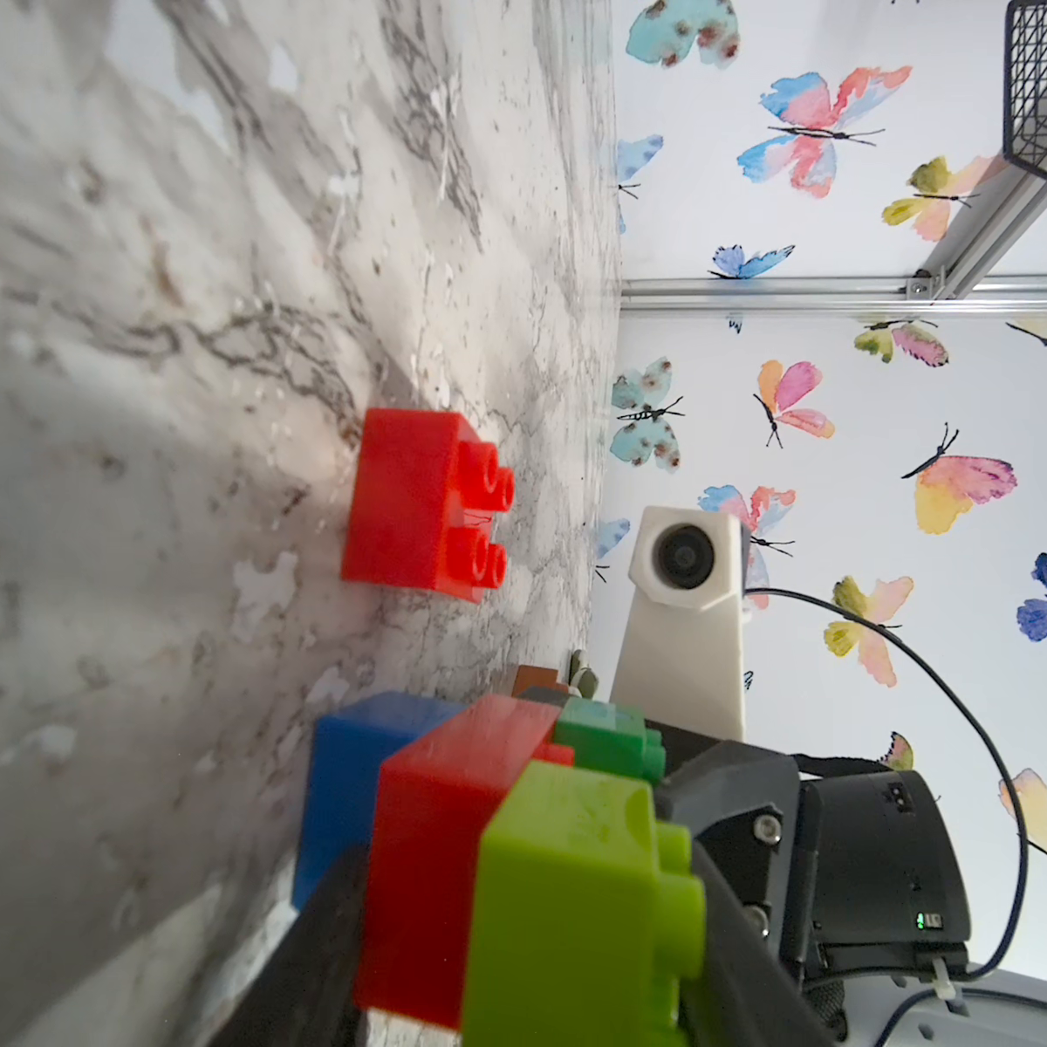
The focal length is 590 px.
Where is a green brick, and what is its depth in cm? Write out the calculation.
Pixel: (588, 928)
Edges: (473, 900), (704, 924)
Span in the image = √((704 − 473)² + (924 − 900)²) = 232 px
Real span ≈ 2.5 cm
Distance from the camera = focal length × real span ÷ span in the image = 590 × 2.5 ÷ 232 = 6.4 cm
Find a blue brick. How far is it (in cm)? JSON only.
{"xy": [379, 725], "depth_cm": 10.4}
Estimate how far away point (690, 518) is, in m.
0.186
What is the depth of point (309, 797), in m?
0.104
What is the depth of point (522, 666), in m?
0.300
